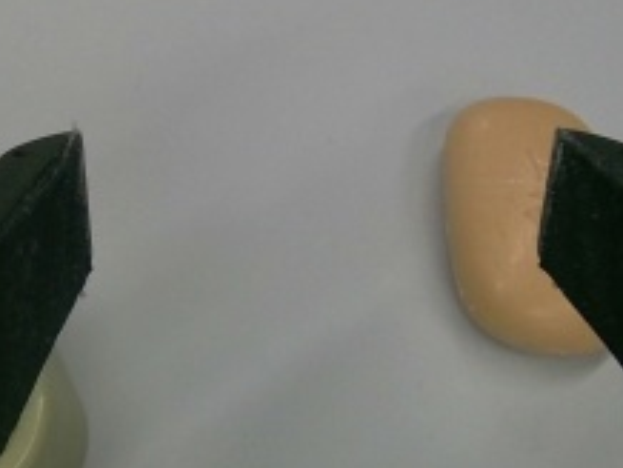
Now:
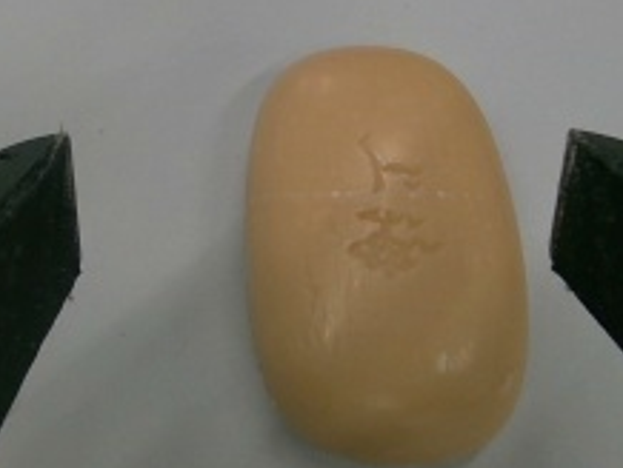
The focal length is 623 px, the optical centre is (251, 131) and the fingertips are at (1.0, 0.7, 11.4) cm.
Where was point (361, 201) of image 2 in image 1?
[529, 186]
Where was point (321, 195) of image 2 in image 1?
[501, 181]
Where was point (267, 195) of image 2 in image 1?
[463, 179]
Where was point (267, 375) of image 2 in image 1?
[461, 292]
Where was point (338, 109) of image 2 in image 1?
[508, 132]
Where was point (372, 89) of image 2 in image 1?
[530, 121]
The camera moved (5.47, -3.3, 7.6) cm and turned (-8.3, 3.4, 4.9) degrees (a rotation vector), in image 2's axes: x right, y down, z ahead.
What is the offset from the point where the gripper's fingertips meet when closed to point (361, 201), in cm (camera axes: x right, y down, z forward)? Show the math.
Match in image 1: (529, 186)
Lens distortion: small
Corrected for the turn = (529, 186) rotated by (8.3, -3.4, -4.9) degrees = (486, 74)
Parallax in y = 74 - 201 = -127 px
Pixels from centre = 74 - 131 = -57 px
Depth = (focal length * move down - pixels from centre * move ahead) / parallax = (623 * (-3.3) - (-57) * 7.6) / (-127) = (-2055.9 - (-433.2)) / (-127) = -1622.7 / (-127) = 12.8 cm
Right of the camera = (x - centre x) * depth / focal length = (361 - 251) * 12.8 / 623 = 2.3 cm
Down from the camera = (y - centre y) * depth / focal length = (201 - 131) * 12.8 / 623 = 1.4 cm
From the fingertips = (right, down, depth) - fingertips = (2.3, 1.4, 12.8) - (1.0, 0.7, 11.4) = (1.3, 0.7, 1.4) cm
Between the fingers? maybe
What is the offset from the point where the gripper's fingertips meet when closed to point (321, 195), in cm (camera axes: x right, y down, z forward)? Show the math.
Match in image 1: (501, 181)
Lens distortion: small
Corrected for the turn = (501, 181) rotated by (8.3, -3.4, -4.9) degrees = (459, 71)
Parallax in x = 459 - 321 = 138 px
Pixels from centre = 459 - 251 = 208 px
Depth = (focal length * move right - pixels from centre * move ahead) / parallax = (623 * 5.47 - 208 * 7.6) / 138 = (3407.81 - 1580.8) / 138 = 1827.01 / 138 = 13.2 cm
Right of the camera = (x - centre x) * depth / focal length = (321 - 251) * 13.2 / 623 = 1.5 cm
Down from the camera = (y - centre y) * depth / focal length = (195 - 131) * 13.2 / 623 = 1.4 cm
From the fingertips = (right, down, depth) - fingertips = (1.5, 1.4, 13.2) - (1.0, 0.7, 11.4) = (0.5, 0.7, 1.8) cm
Between the fingers? no
